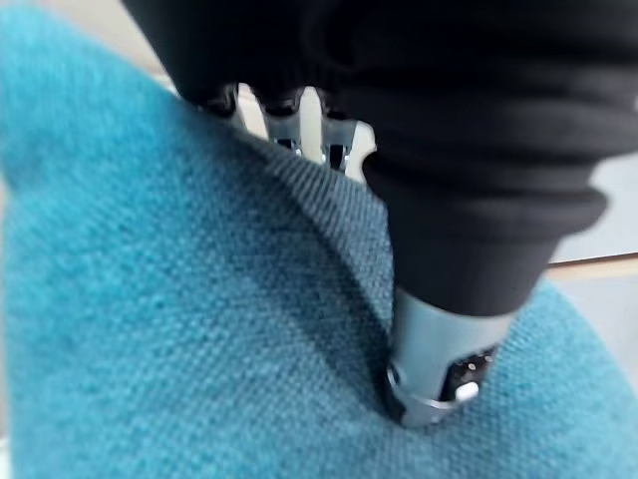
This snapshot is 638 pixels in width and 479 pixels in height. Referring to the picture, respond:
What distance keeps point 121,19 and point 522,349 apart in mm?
319

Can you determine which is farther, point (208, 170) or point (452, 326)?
point (208, 170)

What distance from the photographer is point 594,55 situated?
0.124 feet

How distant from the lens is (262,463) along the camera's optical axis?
0.258ft

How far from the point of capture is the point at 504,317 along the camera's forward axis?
6.8 cm

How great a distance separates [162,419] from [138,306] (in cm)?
3.2

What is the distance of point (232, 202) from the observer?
106 millimetres

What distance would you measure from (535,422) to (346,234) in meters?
0.09

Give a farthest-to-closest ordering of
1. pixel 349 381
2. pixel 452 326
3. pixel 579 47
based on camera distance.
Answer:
pixel 349 381, pixel 452 326, pixel 579 47

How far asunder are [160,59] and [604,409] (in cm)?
18.4

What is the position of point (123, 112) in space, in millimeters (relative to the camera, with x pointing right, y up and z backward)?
(-70, 47, -104)

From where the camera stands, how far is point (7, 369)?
86 millimetres

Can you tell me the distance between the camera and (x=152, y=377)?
0.08 m

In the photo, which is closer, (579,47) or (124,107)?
(579,47)

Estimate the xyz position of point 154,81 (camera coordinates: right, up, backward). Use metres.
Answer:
(-0.062, 0.060, -0.108)

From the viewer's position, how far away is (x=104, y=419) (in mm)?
78

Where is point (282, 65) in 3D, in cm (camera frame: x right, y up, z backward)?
(-1.0, 4.1, -6.7)

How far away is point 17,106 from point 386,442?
15.7cm

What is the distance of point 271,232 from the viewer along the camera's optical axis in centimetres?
10.6

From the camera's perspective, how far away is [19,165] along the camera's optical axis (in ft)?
0.32

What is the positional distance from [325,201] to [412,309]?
58mm

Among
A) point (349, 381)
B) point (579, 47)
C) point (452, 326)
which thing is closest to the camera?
point (579, 47)
